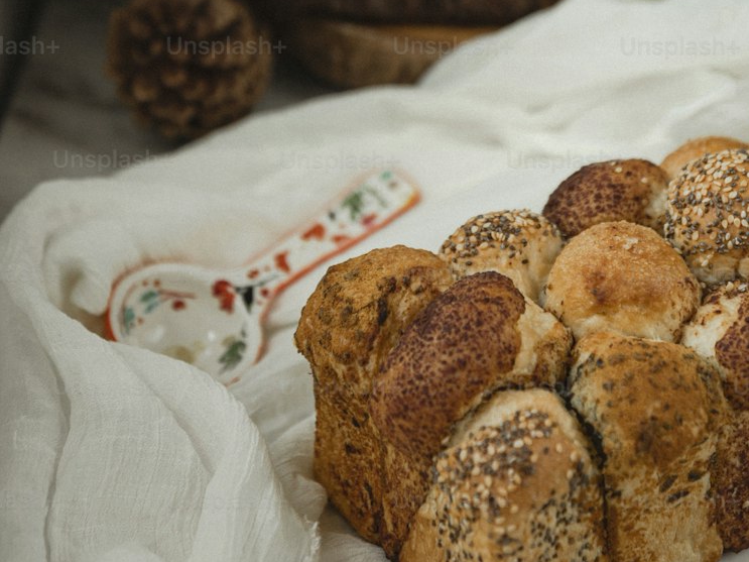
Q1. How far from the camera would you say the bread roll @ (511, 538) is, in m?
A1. 0.543 m.

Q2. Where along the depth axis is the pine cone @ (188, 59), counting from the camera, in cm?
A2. 81.1 cm.

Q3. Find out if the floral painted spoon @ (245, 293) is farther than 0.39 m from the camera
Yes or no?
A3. Yes.

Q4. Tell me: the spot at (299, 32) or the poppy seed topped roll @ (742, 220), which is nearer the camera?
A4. The poppy seed topped roll @ (742, 220).

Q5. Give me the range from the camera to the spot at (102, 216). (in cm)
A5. 69.3 cm.

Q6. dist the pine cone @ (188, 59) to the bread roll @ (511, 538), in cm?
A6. 31.4 cm.

